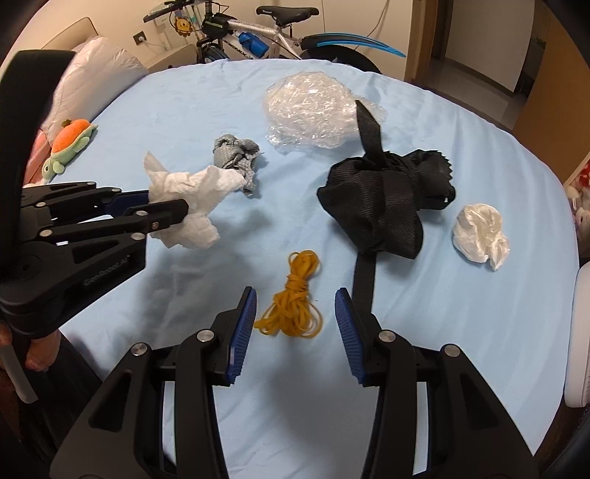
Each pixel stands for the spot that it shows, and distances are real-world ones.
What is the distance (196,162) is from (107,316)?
225 millimetres

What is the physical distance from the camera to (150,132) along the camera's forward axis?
34.2 centimetres

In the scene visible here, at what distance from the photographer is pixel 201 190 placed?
0.493 ft

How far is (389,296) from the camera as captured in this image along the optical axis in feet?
0.556

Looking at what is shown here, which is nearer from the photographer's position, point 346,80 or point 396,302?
point 396,302

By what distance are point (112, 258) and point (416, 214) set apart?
0.175 meters

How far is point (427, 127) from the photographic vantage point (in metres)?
0.257

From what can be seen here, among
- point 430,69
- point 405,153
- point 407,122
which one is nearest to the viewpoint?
point 405,153

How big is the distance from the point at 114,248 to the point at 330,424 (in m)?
0.185

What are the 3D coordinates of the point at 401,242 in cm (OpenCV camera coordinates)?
(6.8, 0.4, 13.2)

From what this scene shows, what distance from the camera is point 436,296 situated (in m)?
0.163

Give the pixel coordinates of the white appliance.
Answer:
(581,332)

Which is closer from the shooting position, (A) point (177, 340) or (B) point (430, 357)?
(B) point (430, 357)

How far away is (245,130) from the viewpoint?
286mm

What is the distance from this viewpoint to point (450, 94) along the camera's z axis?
3.746ft

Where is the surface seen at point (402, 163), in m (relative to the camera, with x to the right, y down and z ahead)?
(0.088, -0.060, 0.163)

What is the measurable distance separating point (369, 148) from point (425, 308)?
0.453 ft

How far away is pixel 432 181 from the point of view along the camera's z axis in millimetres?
151
